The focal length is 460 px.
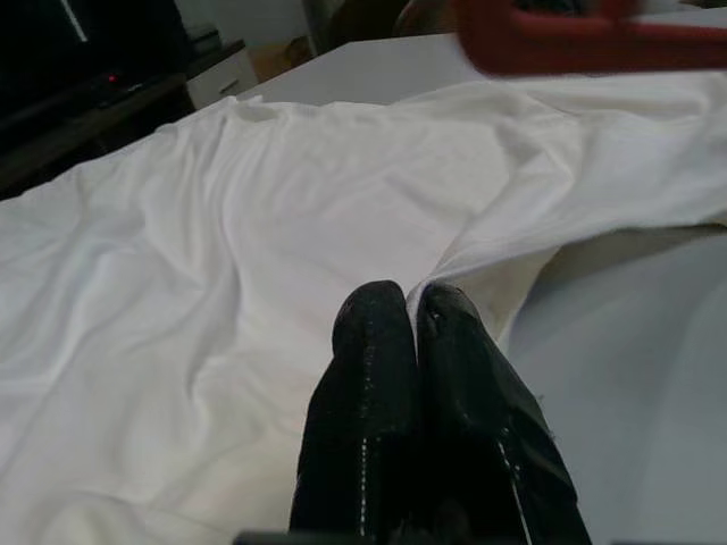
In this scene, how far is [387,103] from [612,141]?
0.25 metres

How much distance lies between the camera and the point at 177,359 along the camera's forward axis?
0.640 feet

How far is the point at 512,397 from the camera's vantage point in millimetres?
63

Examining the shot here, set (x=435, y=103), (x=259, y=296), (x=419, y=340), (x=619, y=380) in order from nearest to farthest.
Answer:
(x=419, y=340)
(x=619, y=380)
(x=259, y=296)
(x=435, y=103)

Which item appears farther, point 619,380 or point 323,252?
point 323,252

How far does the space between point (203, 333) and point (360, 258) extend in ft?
0.31

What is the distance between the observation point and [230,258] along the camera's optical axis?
29.4 centimetres

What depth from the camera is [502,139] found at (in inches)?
13.34

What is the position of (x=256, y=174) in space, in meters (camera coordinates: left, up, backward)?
(0.095, 0.083, -0.398)

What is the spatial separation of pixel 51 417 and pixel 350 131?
0.34 meters

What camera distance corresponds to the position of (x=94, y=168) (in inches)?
21.90

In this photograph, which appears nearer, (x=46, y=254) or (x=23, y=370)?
(x=23, y=370)

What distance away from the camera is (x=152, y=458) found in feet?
0.50

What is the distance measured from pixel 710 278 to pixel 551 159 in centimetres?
13.8

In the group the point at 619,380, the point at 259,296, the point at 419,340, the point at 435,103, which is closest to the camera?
the point at 419,340

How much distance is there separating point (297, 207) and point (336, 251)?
73 millimetres

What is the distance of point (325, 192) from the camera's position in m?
0.34

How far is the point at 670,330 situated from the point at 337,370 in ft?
0.51

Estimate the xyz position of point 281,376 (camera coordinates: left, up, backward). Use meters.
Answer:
(0.034, -0.043, -0.185)

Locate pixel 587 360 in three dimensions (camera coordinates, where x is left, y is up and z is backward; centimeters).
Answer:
(-8.2, -3.4, -17.0)

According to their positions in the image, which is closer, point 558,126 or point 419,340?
point 419,340

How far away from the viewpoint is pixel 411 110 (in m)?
0.44

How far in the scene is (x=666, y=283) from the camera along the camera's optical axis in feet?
0.60
